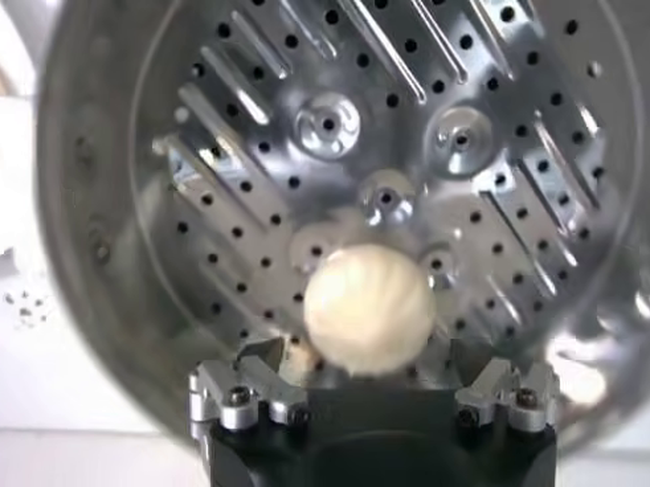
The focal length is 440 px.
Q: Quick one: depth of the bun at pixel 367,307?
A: ~22.8 centimeters
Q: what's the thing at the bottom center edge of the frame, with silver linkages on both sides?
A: a black robot gripper
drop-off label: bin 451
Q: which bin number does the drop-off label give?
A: The drop-off label gives bin 451.
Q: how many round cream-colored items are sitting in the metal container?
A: There is one round cream-colored item in the container.
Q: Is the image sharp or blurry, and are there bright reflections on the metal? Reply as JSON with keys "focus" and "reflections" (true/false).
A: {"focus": "blurry", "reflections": true}
